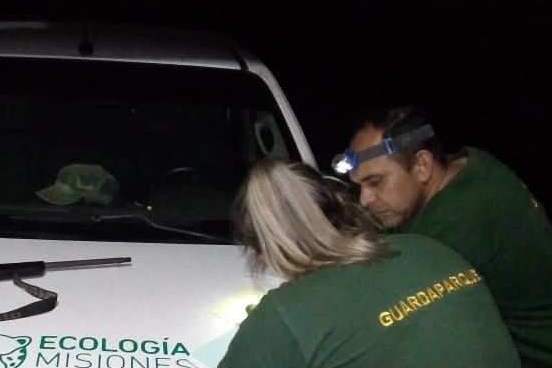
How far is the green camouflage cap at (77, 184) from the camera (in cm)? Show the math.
Endpoints: (35, 192), (119, 190)
Actual size ≈ 27.7 cm
Size in the image = √((119 − 35)² + (192 − 190)²) = 84 px
Focal length ≈ 970 px
Depth = focal length × actual size ÷ size in the image = 970 × 27.7 ÷ 84 = 319.9 cm
